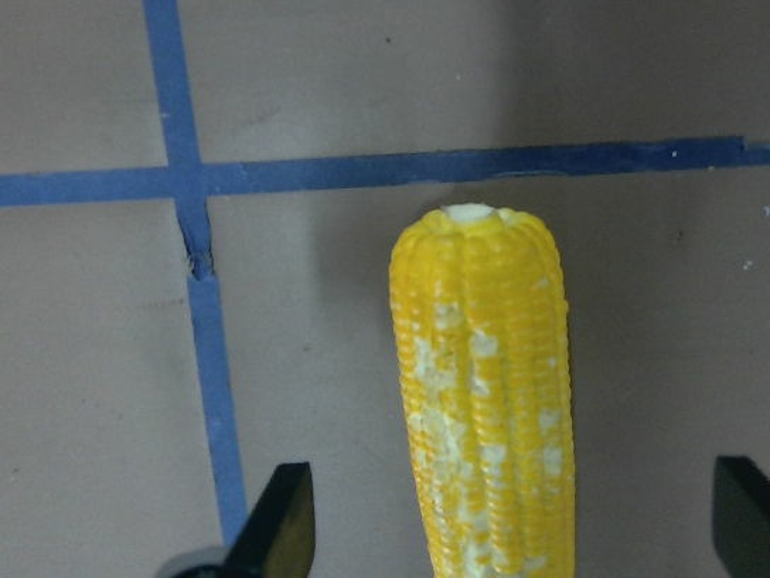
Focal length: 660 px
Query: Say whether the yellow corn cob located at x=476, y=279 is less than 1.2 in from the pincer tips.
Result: no
